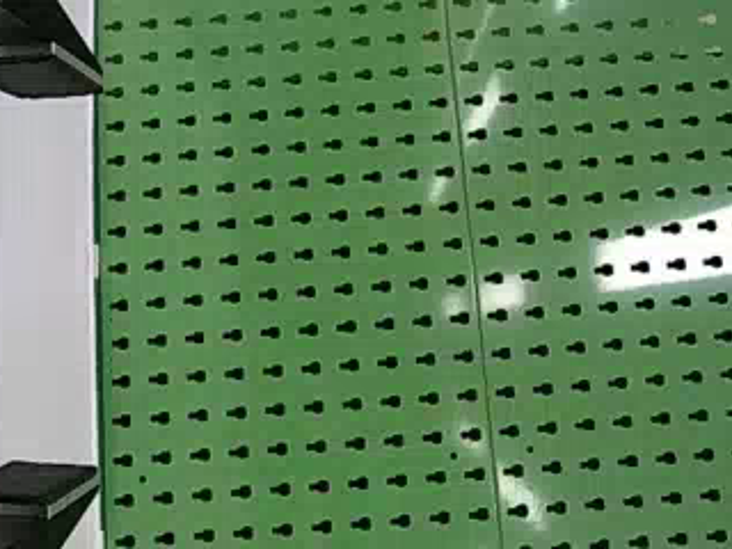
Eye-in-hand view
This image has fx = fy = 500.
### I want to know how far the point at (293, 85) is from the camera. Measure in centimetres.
Approximately 68.1 cm.

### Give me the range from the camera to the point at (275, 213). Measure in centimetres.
65.7 cm, roughly.

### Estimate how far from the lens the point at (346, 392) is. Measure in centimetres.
Roughly 63.6 cm.

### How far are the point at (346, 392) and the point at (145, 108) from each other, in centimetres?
47.4 cm or so.

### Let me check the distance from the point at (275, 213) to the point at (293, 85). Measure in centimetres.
Around 18.3 cm.

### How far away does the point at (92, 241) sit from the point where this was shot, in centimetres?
Approximately 61.8 cm.

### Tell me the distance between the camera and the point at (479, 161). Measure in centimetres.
Close to 68.1 cm.

